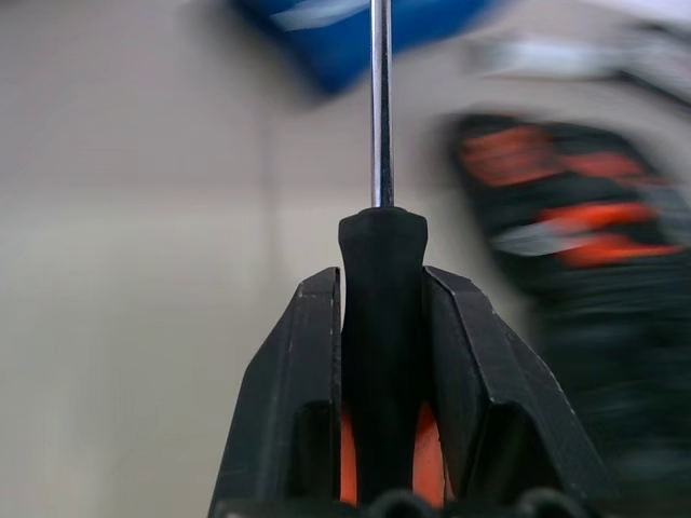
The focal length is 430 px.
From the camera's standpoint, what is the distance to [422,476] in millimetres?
77

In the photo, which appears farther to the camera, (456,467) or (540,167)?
(540,167)

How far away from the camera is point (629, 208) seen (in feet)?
0.909

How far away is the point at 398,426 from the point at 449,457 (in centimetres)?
1.2

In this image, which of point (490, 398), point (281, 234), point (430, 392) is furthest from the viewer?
point (281, 234)

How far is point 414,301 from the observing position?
0.091 meters

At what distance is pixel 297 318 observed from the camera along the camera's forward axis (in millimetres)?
73

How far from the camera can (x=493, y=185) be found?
9.63 inches

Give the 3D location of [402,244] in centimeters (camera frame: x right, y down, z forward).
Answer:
(1.3, -0.3, 9.5)

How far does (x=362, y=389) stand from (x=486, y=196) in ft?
0.599

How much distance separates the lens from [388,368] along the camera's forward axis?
0.274ft

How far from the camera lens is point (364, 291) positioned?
9.0 centimetres

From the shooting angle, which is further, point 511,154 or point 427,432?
point 511,154

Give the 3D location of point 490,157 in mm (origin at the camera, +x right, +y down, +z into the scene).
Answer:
(88, -63, 259)

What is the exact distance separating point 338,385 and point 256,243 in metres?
0.140

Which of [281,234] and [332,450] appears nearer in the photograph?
[332,450]

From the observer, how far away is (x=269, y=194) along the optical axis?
0.690 ft

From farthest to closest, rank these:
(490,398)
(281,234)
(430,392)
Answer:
(281,234) → (430,392) → (490,398)

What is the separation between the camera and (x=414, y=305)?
0.090 meters

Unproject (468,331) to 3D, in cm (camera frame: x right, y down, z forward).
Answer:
(2.0, 1.2, 6.9)

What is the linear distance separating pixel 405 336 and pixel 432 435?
0.064 feet

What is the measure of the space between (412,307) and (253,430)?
0.044 meters

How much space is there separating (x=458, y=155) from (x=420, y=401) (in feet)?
0.676
